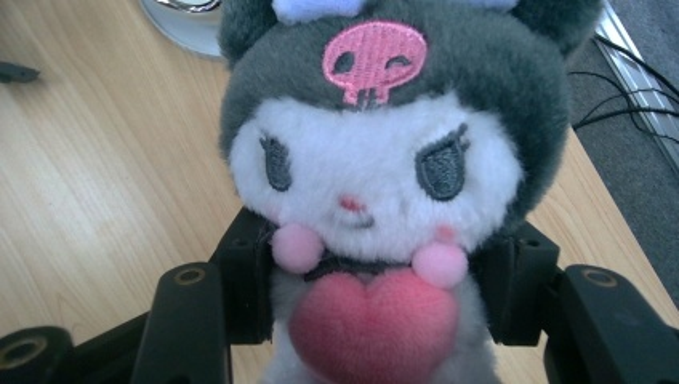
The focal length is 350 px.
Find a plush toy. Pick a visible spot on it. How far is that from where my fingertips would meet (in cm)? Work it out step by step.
Where the fingertips would meet: at (366, 212), depth ~ 11.2 cm
Plush toy: at (394, 109), depth ~ 6.6 cm
Forward = object depth - fingertip depth = 6.6 - 11.2 = -4.6 cm
Right of the fingertips ~ 0.2 cm
Down from the fingertips ~ -2.2 cm
Straight-line distance = sqrt(forward**2 + right**2 + down**2) = sqrt((-4.6)**2 + 0.2**2 + (-2.2)**2) = 5.1 cm
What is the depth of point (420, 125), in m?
0.07
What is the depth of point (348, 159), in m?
0.07
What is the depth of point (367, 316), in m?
0.07
